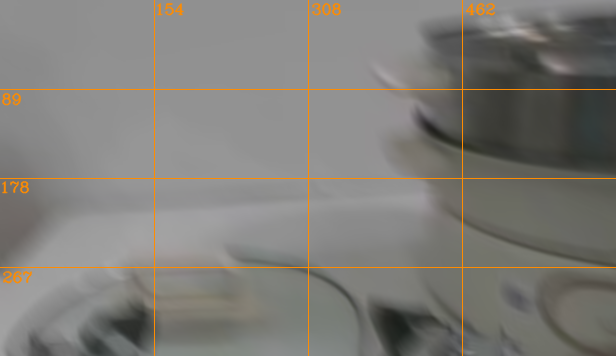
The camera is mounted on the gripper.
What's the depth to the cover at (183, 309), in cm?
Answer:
43.0
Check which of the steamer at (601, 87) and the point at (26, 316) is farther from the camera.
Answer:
point at (26, 316)
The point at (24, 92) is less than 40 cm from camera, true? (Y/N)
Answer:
N
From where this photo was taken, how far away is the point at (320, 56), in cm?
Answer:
72.7
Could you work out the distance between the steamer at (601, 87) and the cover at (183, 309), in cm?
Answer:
31.7
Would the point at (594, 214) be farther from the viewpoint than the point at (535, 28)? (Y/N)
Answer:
N
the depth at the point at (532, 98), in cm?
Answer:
35.1
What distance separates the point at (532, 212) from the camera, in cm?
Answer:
36.9
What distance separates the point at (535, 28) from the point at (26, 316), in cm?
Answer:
54.0
